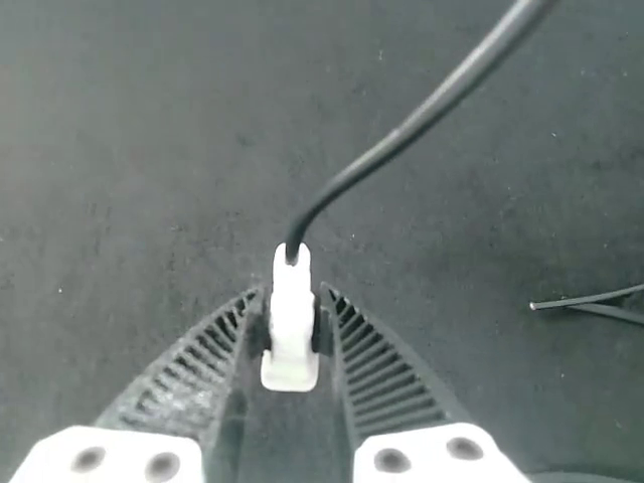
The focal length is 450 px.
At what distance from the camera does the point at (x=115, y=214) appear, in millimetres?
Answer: 267 mm, roughly.
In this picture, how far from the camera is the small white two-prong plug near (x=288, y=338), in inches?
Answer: 4.9 in from the camera.
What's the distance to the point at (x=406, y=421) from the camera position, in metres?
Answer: Close to 0.084 m.
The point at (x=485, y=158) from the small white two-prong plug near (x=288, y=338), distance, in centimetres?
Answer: It comes to 15.1 cm.
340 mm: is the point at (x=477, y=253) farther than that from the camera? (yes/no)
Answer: no
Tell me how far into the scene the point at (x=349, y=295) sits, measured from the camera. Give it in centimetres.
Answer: Maybe 22.0 cm.
